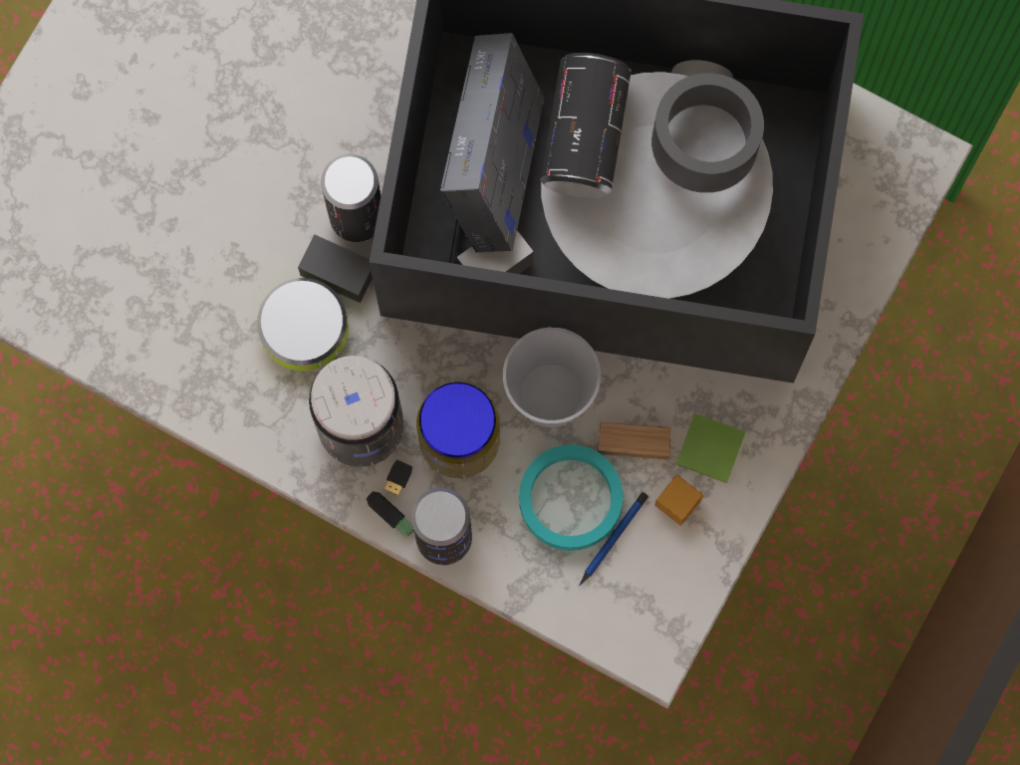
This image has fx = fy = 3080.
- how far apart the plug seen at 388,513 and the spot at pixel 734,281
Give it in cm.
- about 40 cm
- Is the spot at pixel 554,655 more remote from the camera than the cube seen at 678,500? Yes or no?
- yes
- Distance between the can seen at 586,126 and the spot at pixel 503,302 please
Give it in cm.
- about 18 cm
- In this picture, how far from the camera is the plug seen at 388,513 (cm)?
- about 290 cm
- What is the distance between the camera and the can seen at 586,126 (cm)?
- about 280 cm
